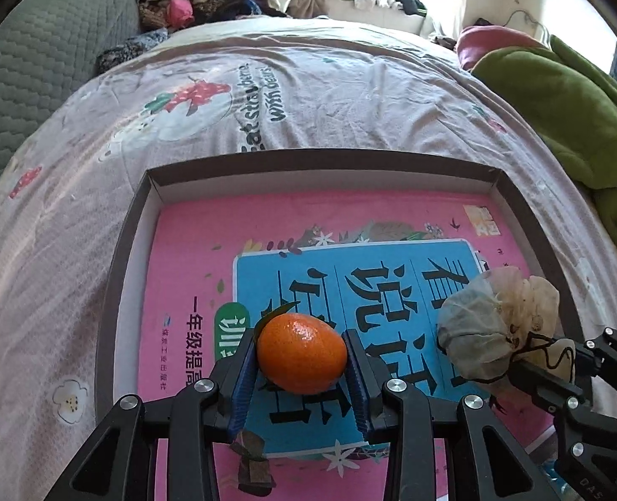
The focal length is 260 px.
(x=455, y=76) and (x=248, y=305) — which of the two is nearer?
(x=248, y=305)

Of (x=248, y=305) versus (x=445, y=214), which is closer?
(x=248, y=305)

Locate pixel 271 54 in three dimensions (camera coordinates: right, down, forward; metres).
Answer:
(-0.064, -0.352, 0.365)

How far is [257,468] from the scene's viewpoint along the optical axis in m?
0.090

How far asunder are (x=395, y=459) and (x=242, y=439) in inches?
3.32

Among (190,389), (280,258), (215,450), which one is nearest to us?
(190,389)

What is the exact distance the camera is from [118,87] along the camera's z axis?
0.315m

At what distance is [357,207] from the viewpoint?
0.179 m

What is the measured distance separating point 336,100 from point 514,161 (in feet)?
0.817

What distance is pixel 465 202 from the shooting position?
19.4cm

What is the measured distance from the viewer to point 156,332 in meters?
0.122

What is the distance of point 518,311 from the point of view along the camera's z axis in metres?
0.102

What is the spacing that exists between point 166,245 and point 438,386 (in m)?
0.186

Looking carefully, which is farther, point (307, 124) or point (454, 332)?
point (307, 124)

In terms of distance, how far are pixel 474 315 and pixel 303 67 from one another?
1.294 feet

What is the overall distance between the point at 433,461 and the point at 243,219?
161 millimetres

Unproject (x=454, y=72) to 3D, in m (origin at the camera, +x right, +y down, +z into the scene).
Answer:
(0.318, -0.397, 0.405)

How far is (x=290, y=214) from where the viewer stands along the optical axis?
17.1 centimetres

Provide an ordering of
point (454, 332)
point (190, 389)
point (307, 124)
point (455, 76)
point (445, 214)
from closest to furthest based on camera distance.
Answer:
point (190, 389)
point (454, 332)
point (445, 214)
point (307, 124)
point (455, 76)

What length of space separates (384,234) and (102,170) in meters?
0.265

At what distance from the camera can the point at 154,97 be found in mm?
272

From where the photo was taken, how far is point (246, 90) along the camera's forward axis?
0.272 metres

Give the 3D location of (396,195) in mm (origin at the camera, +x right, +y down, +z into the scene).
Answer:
(67, -43, 189)
